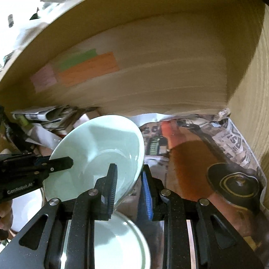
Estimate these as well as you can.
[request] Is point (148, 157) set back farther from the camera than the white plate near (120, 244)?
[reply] Yes.
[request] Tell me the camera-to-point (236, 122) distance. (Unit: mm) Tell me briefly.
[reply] Close to 264 millimetres.
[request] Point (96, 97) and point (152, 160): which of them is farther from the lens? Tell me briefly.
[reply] Point (96, 97) is the more distant one.
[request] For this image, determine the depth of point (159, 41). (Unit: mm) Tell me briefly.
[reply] Somewhere near 260 millimetres.
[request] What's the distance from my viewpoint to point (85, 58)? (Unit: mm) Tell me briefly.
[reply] The camera is 315 millimetres from point (85, 58).
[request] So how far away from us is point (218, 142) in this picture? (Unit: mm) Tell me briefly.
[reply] Roughly 287 millimetres.
